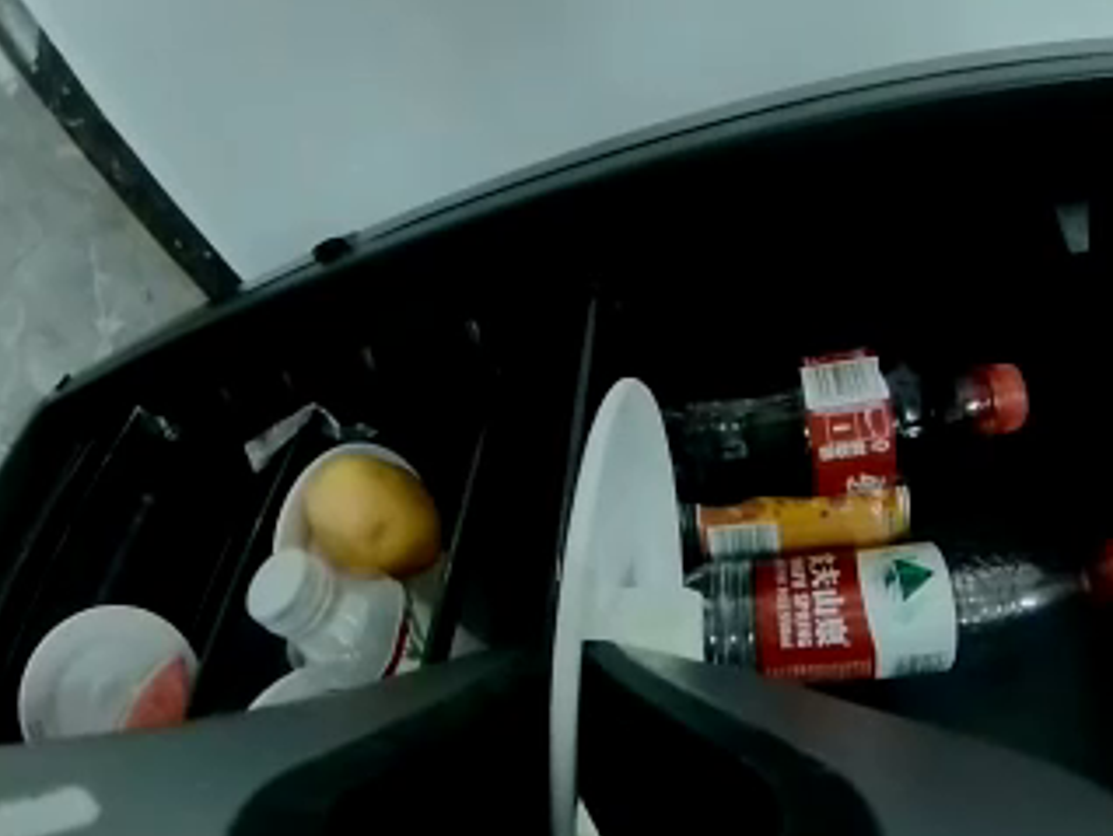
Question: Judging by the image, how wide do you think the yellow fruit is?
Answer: 7.0 centimetres wide.

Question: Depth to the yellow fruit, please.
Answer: I'd estimate 26.6 centimetres.

